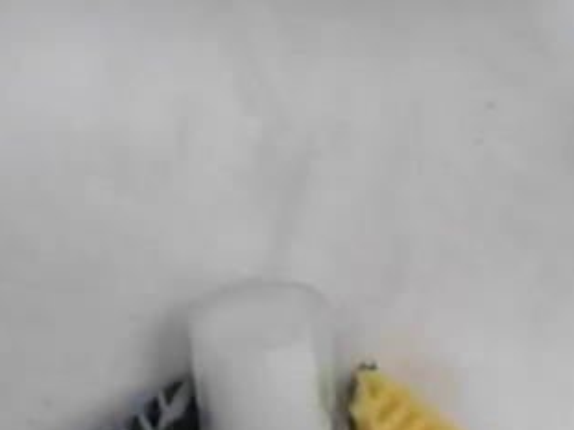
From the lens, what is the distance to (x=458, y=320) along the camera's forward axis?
13.8 cm

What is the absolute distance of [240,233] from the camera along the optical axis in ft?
0.432

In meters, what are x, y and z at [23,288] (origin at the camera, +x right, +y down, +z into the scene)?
(-0.041, 0.012, 0.131)

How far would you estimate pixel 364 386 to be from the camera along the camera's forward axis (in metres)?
0.120

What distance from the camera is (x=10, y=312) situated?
131 millimetres

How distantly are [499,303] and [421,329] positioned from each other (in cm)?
1.4

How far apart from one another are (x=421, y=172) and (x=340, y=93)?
0.018 m

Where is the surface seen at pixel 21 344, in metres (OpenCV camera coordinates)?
(-0.042, 0.021, 0.132)

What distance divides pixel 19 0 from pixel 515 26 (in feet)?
0.239

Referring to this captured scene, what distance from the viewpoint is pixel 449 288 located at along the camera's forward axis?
0.449 ft

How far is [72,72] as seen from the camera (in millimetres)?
124

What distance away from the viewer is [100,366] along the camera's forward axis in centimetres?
13.4

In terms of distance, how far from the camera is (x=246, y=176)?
13.0 centimetres

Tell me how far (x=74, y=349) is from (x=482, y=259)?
68 millimetres

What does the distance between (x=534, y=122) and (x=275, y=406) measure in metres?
0.060

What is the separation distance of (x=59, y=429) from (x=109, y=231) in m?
0.035

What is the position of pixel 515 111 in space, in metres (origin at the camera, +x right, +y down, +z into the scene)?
(0.036, -0.016, 0.131)

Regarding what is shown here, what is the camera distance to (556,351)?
14.1 centimetres
